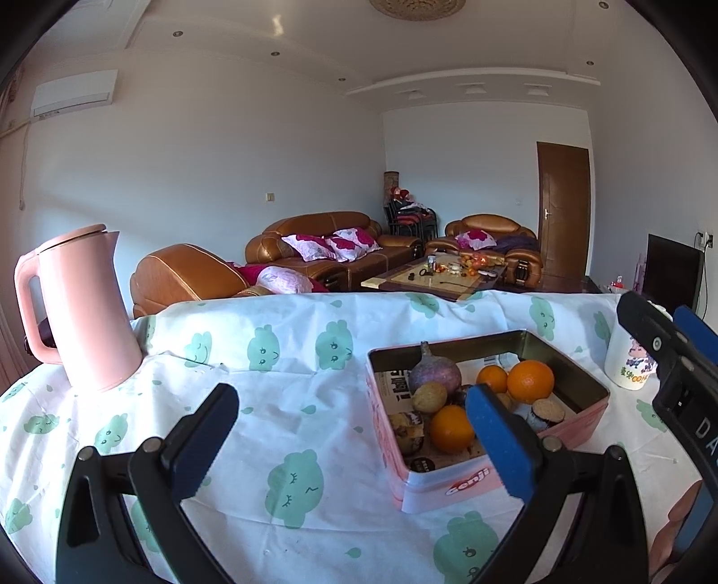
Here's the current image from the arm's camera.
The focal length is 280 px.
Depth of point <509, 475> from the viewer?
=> 6.3 cm
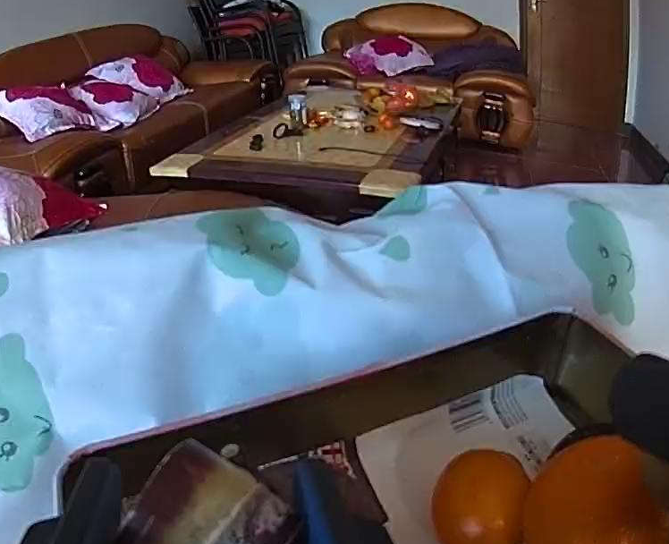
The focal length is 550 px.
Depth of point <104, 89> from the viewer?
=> 241.4 cm
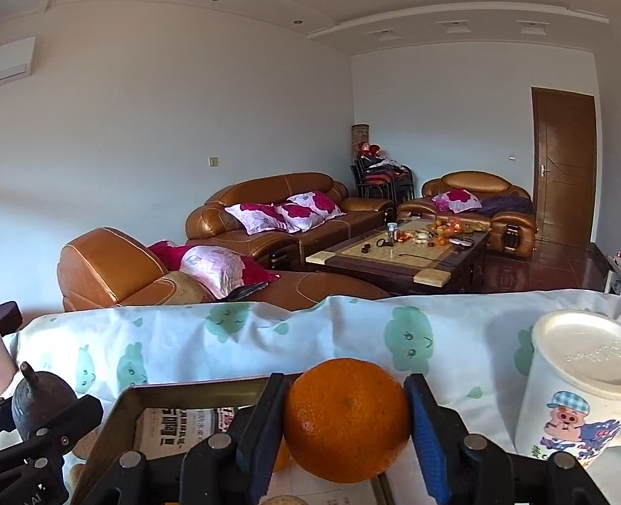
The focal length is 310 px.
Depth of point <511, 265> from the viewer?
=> 265.1 cm
